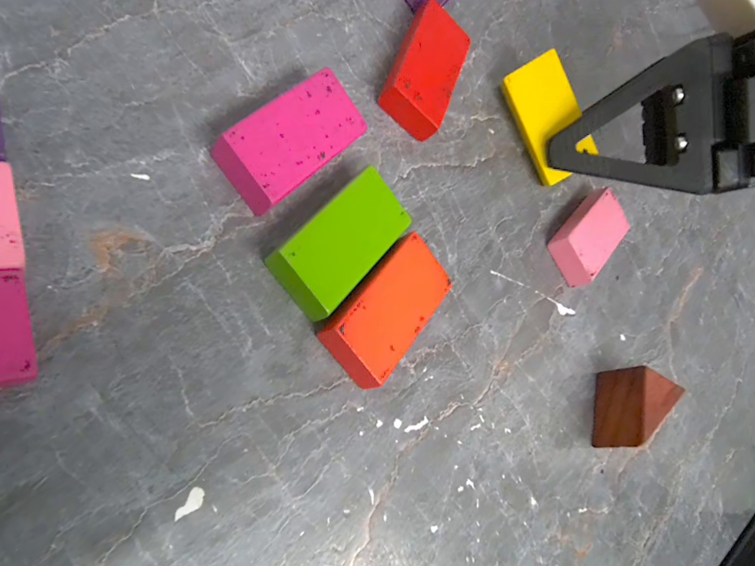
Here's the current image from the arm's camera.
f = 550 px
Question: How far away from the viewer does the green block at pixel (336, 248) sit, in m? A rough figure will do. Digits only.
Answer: 0.21

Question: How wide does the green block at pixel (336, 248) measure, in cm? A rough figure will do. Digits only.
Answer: 3

